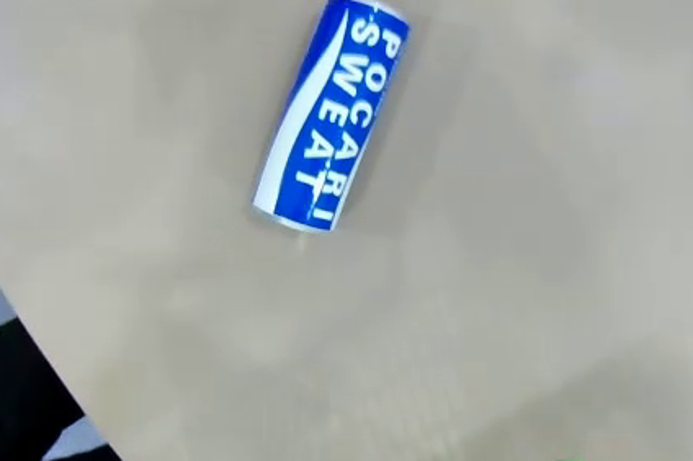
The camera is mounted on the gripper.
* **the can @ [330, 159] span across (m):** 0.050
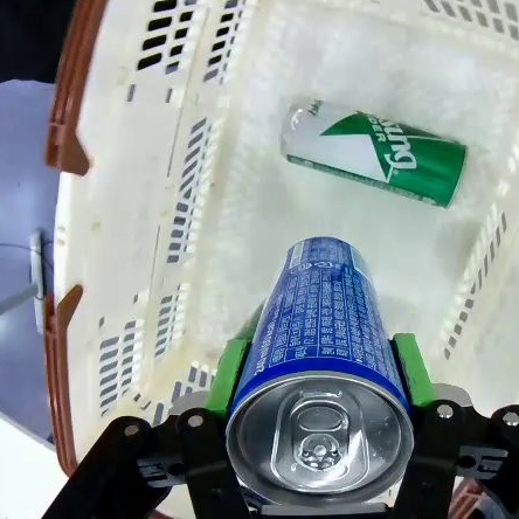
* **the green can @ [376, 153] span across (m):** 0.048
